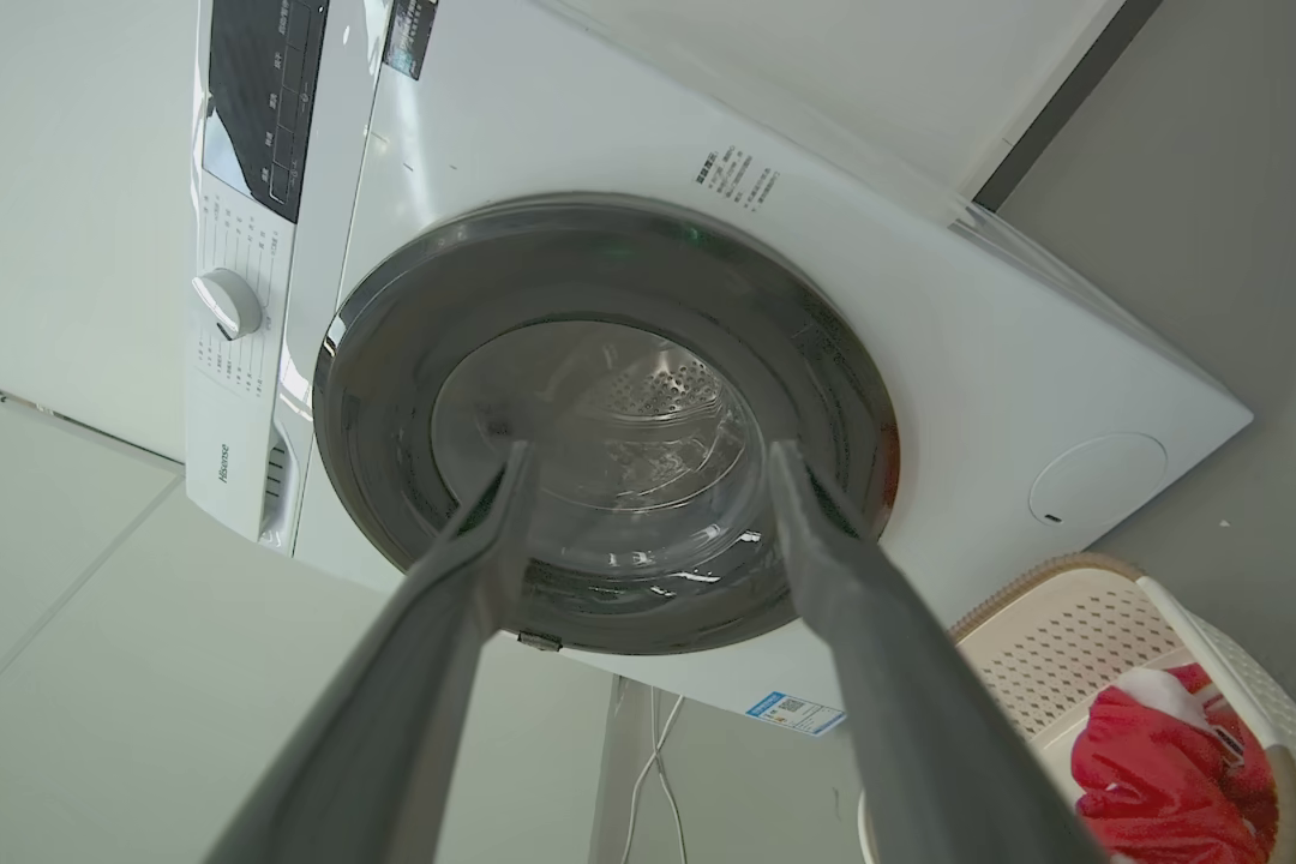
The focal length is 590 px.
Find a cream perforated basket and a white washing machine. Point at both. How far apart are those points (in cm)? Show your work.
Cream perforated basket: pixel (1084, 622), depth ≈ 47.6 cm
White washing machine: pixel (539, 256), depth ≈ 38.3 cm
Offset in the image plane ≈ 50.8 cm
Depth offset = 47.6 − 38.3 = 9.3 cm
Straight-line distance = √(offset in the image plane² + depth offset²) = √(50.8² + 9.3²) = 51.6 cm
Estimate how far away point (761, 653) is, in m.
0.691
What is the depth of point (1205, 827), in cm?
33.9
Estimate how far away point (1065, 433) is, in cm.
47.8
